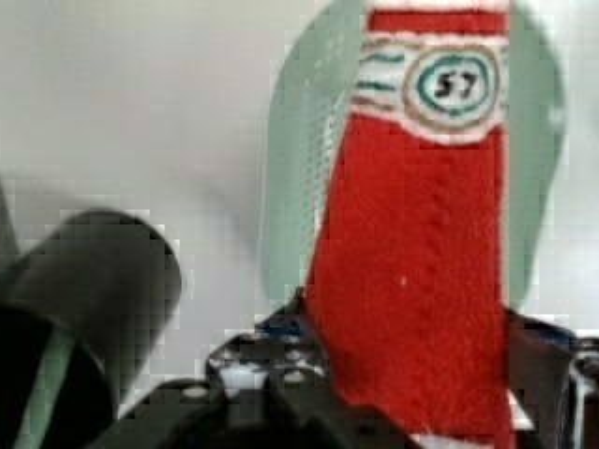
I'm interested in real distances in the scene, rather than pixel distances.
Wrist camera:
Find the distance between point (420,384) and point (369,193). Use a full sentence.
The 3D distance between point (420,384) and point (369,193) comes to 1.9 in.
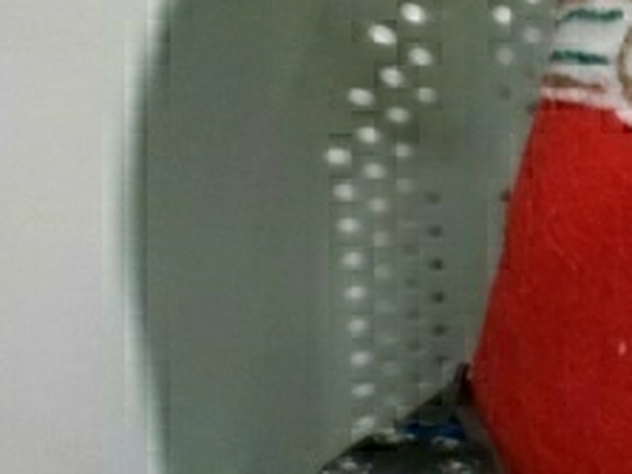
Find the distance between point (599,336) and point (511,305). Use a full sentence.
The 3D distance between point (599,336) and point (511,305) comes to 0.7 in.
